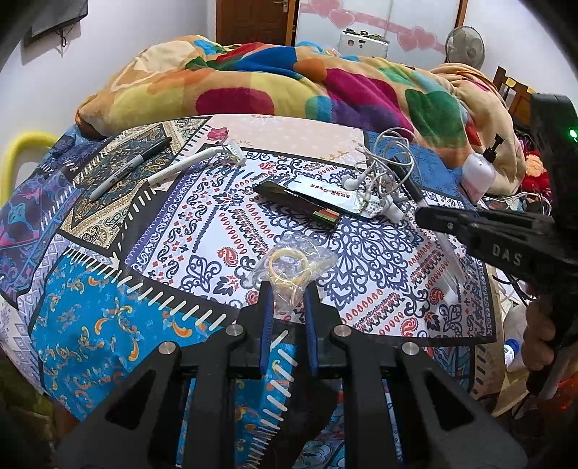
Q1. In this picture, how far from the camera is point [185, 237]?
(A) 10.5 centimetres
(B) 16.0 centimetres
A1. B

Q2. How far does the camera sit from the bed at [188, 224]?
(A) 16.7 centimetres
(B) 31.1 centimetres
A2. A

Q3. distance from camera to point [341, 45]?
(A) 113.6 centimetres
(B) 70.0 centimetres
A3. A

Q4. How far does point [474, 218] lie from the point of view of this shot?
(A) 46.5 centimetres
(B) 11.6 centimetres
(C) 23.2 centimetres
A4. B

Q5. How far back from the lens is point [177, 347]?
(A) 4.2 centimetres
(B) 6.3 centimetres
(C) 2.8 centimetres
(D) 9.5 centimetres
A5. B

Q6. Compute the depth of point [359, 319] in camera coordinates.
(A) 27.3 centimetres
(B) 6.4 centimetres
(C) 13.2 centimetres
A6. C

